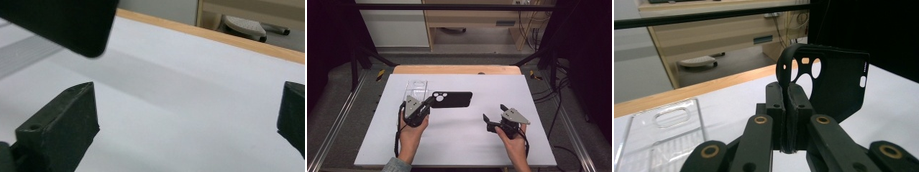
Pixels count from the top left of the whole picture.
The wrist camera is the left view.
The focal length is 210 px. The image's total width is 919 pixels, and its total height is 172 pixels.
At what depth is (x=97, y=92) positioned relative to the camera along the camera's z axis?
11.86 inches

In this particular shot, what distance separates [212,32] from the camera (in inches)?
19.73

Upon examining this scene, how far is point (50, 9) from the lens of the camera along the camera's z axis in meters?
0.170

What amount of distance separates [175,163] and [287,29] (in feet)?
7.175

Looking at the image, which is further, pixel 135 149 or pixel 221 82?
pixel 221 82

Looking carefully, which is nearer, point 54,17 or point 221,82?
point 54,17

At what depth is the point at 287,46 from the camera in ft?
5.509

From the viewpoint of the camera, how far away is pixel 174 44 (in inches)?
16.10

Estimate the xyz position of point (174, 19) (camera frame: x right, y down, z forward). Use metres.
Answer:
(0.165, -0.508, 1.586)

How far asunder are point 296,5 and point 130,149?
134.5cm

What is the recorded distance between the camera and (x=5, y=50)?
39.6cm

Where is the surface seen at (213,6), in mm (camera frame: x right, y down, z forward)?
(416, -547, 1408)

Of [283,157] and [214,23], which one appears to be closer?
[283,157]

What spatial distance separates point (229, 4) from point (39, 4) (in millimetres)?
1394

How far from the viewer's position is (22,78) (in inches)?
12.98

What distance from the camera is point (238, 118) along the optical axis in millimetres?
255

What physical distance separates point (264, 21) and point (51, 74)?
133.8cm
